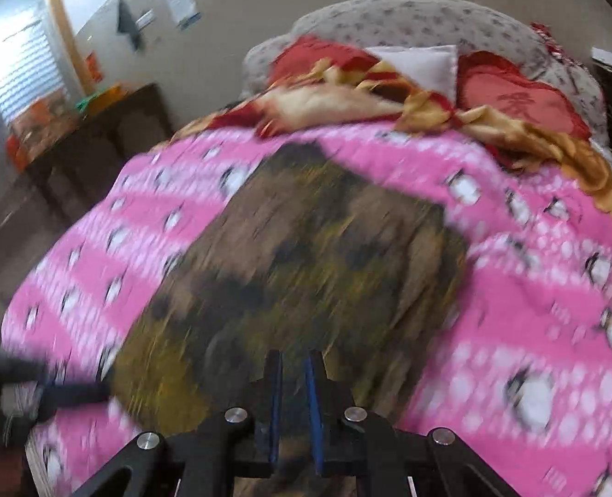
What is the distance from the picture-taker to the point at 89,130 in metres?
1.225

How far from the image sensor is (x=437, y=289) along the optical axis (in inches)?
7.84

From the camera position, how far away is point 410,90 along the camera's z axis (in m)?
0.364

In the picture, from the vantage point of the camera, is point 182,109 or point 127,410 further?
point 182,109

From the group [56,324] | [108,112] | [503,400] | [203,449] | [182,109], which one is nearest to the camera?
[203,449]

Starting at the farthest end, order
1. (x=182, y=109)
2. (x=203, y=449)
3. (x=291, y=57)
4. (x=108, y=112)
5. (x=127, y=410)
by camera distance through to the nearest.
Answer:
1. (x=182, y=109)
2. (x=108, y=112)
3. (x=291, y=57)
4. (x=127, y=410)
5. (x=203, y=449)

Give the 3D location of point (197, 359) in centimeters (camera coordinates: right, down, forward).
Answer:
(-7.9, 8.0, 18.5)

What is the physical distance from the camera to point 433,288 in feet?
0.650

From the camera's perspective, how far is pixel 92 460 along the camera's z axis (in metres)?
0.140

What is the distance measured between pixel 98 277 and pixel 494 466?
1.678 ft

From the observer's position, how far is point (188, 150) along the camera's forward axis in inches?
19.27

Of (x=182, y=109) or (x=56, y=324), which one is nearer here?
(x=56, y=324)

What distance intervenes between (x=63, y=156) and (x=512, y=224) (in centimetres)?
190.6

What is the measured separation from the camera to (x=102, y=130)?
4.407ft

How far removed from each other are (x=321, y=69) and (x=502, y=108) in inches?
18.63

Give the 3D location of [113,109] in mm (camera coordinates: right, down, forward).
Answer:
(-1161, -923, 1323)

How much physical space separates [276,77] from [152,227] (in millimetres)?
685

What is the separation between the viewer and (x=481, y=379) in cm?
16.4

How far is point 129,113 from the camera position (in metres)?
1.446

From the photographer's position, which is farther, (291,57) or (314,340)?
(291,57)

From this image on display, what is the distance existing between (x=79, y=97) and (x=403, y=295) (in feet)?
9.060

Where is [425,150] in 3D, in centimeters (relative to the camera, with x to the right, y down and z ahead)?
(14.3, -12.1, 30.7)

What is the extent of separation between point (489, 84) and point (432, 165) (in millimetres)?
611
